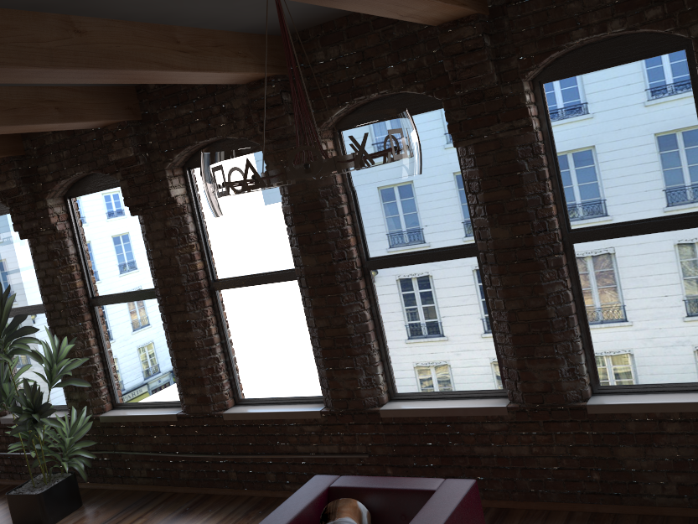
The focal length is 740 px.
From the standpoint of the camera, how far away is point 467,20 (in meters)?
4.22

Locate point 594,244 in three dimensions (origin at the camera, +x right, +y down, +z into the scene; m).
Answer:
(1.51, -0.11, 4.52)

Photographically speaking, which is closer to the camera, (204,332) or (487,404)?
(487,404)

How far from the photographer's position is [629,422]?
4.48 m

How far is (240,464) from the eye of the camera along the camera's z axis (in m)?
6.14

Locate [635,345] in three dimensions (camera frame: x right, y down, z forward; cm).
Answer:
(175, 51, 453)

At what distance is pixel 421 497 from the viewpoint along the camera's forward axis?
4135 mm

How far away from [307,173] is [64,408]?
5.93m

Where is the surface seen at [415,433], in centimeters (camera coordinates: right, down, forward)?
(46, 119, 526)

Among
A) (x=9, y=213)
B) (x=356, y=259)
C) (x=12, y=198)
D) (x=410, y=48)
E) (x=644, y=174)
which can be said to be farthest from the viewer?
(x=9, y=213)

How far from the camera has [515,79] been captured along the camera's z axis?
14.2ft

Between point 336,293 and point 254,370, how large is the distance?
1.20m

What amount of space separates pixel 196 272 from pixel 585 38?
3.50 m

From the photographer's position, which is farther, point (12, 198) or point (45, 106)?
point (12, 198)

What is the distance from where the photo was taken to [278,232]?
225 inches

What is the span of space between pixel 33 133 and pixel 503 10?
14.1ft

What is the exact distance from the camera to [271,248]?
5.79m

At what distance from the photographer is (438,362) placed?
5236 mm

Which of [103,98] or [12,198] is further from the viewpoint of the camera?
[12,198]

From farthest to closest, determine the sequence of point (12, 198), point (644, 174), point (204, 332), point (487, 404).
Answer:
1. point (12, 198)
2. point (204, 332)
3. point (487, 404)
4. point (644, 174)

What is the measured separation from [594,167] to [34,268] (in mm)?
5156

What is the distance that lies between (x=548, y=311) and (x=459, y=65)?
1597mm

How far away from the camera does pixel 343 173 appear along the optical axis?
2344 millimetres
